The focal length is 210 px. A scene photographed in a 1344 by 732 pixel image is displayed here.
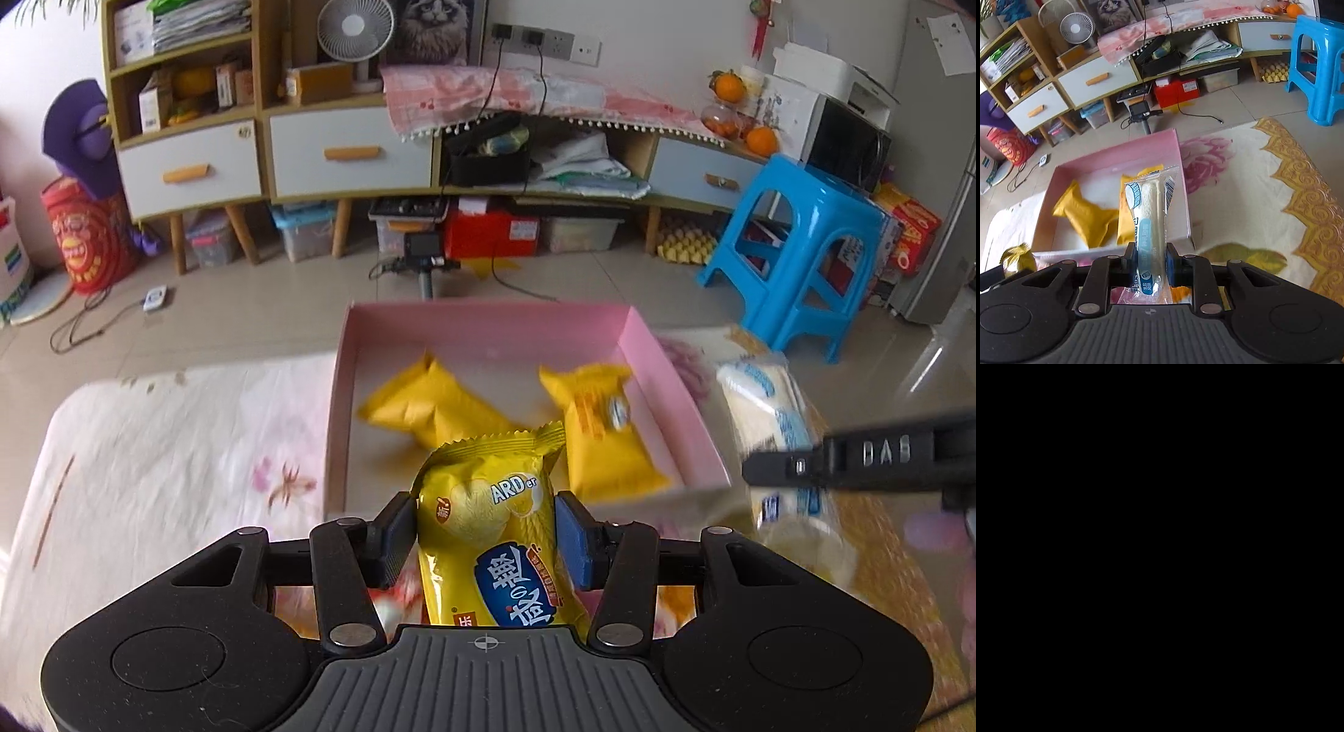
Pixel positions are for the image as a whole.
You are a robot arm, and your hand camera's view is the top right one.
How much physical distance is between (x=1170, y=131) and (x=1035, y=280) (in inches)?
12.33

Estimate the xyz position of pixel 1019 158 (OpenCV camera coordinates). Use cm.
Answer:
(-100.7, -18.9, 123.3)

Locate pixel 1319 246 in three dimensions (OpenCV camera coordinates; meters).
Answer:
(0.201, 0.076, 0.198)

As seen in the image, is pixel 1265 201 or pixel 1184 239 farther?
pixel 1265 201

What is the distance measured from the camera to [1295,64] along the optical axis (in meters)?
0.75

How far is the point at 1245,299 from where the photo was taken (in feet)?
0.19

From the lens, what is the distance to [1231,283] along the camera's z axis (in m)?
0.07

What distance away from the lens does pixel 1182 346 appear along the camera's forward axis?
1.52 inches

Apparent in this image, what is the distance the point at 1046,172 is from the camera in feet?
3.55

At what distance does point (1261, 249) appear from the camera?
0.23 metres

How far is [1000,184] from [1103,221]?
1.48 meters

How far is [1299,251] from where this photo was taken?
20.5 cm

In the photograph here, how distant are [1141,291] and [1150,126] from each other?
0.96m

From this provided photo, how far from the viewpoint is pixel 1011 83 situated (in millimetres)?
854

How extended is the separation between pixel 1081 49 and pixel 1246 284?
110.7cm

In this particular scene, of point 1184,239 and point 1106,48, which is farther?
point 1106,48

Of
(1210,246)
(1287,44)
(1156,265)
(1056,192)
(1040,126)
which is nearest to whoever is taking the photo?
(1156,265)
